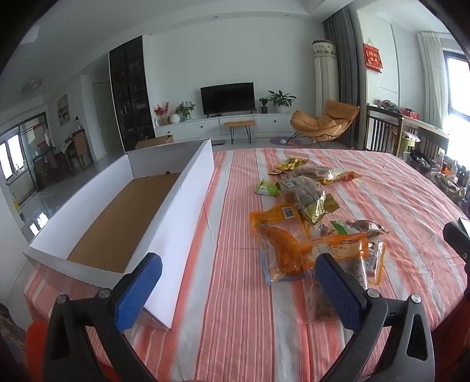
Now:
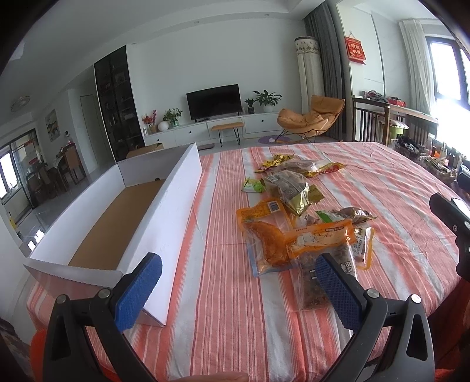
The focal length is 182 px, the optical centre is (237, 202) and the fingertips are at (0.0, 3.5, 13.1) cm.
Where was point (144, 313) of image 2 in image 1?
[147, 315]
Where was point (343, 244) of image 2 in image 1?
[357, 258]
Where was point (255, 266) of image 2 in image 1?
[268, 274]
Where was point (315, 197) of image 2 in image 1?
[330, 207]
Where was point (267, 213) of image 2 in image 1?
[282, 219]
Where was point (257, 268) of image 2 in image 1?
[270, 276]
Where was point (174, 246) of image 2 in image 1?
[182, 247]
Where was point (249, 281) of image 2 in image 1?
[260, 289]
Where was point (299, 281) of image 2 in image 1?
[311, 292]
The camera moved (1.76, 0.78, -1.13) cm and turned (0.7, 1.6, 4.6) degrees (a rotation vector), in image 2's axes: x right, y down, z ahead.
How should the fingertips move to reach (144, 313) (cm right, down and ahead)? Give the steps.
Match in image 1: (147, 315)
Lens distortion: too large to triangulate
Depth by eye: about 15.3 cm
Right of the camera: about -10.2 cm
Down from the camera: about 12.3 cm
Offset = (right, down, depth) - fingertips = (-10.2, 12.3, 15.3) - (0.0, 3.5, 13.1) = (-10.2, 8.8, 2.2) cm
Between the fingers? no
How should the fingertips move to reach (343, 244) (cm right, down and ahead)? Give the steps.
Match in image 1: (357, 258)
Lens distortion: too large to triangulate
Depth by eye: about 21.2 cm
Right of the camera: about 14.4 cm
Down from the camera: about 5.8 cm
Offset = (right, down, depth) - fingertips = (14.4, 5.8, 21.2) - (0.0, 3.5, 13.1) = (14.4, 2.3, 8.1) cm
Between the fingers? no
